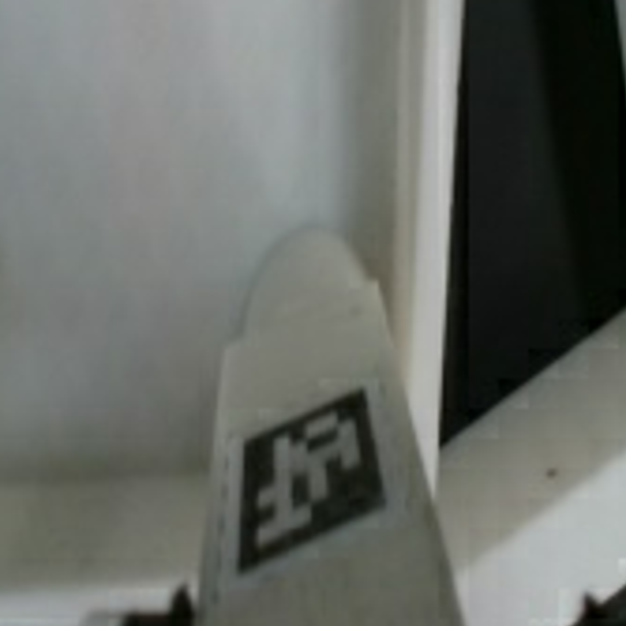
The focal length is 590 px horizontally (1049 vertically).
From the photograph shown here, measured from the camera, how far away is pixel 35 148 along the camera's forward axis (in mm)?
134

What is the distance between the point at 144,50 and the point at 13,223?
3.7 centimetres

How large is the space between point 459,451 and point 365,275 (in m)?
0.038

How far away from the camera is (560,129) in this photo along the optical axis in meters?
0.139

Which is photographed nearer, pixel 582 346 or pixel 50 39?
pixel 50 39

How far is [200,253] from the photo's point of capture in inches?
5.51

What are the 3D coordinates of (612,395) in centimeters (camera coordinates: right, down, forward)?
(7.1, 1.1, 13.5)

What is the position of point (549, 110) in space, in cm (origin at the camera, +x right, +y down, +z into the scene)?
(5.6, -2.7, 13.8)

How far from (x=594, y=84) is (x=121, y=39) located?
107 mm

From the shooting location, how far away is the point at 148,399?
5.79 inches

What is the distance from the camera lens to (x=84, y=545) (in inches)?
5.68

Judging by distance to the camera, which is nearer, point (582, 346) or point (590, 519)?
point (590, 519)

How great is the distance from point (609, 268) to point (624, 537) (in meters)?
0.039

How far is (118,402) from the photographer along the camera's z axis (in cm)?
14.7

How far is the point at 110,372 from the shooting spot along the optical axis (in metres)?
0.145

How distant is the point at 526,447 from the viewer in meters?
0.140

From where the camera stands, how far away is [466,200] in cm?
14.1

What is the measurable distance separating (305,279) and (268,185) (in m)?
0.015

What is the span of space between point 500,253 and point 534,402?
0.93 inches

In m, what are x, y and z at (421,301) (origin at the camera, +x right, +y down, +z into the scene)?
(0.024, -0.001, 0.128)
